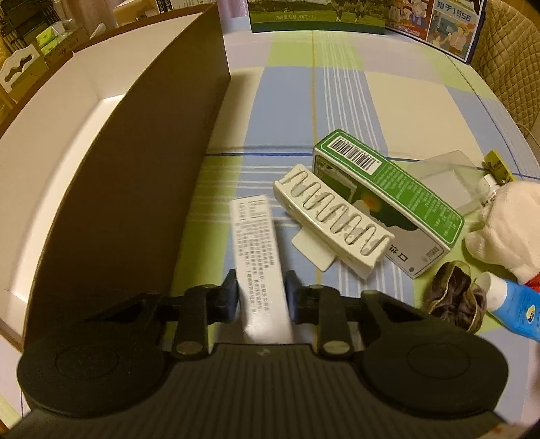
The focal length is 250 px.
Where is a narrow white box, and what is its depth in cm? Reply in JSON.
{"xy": [258, 250], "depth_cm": 13.5}
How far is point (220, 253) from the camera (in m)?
0.17
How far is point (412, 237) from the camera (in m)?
0.12
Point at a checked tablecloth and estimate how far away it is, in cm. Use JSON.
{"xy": [341, 101], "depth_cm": 25.0}
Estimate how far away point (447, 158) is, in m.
0.20
